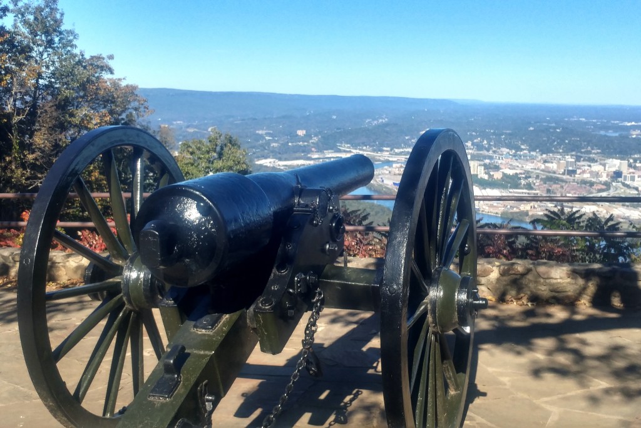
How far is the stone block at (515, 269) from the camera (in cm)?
541.4
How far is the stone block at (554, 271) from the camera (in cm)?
534.0
